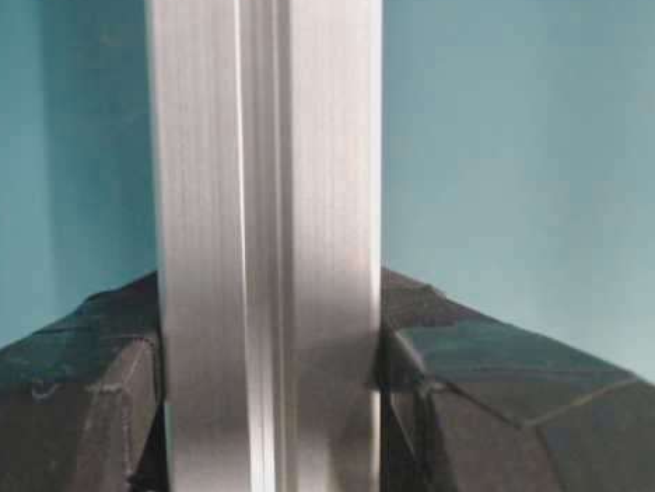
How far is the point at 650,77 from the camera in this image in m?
0.207

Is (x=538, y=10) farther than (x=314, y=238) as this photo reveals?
Yes

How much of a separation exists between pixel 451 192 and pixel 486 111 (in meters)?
0.020

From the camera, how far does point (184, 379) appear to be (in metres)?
0.118

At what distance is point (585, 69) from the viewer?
0.677 ft

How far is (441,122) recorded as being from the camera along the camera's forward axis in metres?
0.208

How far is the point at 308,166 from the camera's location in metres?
0.115

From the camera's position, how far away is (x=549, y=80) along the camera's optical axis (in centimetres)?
20.7

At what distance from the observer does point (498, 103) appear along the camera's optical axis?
0.681 ft

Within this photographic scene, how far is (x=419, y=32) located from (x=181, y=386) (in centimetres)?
11.5

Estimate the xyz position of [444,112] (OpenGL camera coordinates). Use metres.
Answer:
(0.027, 0.031, -0.208)

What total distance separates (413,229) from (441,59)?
40 mm

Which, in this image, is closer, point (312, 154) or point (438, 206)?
point (312, 154)

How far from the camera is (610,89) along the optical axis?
8.17 inches

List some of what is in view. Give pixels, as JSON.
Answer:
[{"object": "metal rail", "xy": [266, 234]}]

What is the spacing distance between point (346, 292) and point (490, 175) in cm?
10.2

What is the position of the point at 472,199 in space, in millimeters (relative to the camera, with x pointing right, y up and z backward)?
(34, 11, -213)
